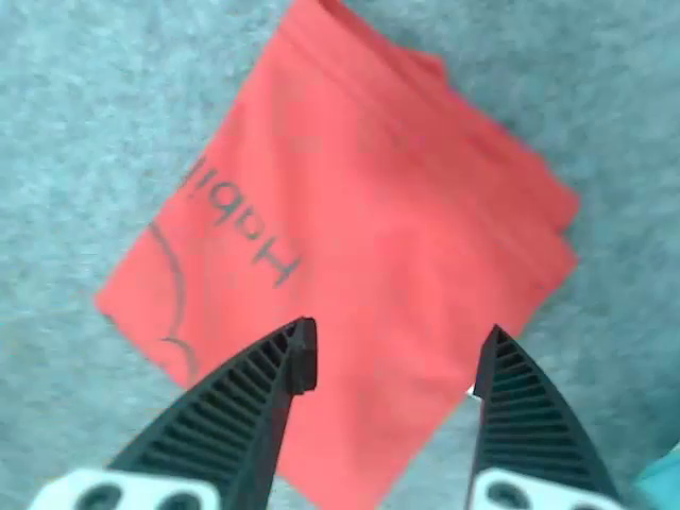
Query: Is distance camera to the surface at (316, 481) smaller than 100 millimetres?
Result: no
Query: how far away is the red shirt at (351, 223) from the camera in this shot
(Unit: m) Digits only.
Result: 0.208
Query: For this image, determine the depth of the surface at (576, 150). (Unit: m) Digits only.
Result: 0.192
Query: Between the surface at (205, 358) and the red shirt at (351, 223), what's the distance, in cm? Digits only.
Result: 9.4
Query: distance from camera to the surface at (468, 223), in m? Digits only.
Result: 0.201
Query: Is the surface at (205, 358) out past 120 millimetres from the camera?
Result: yes
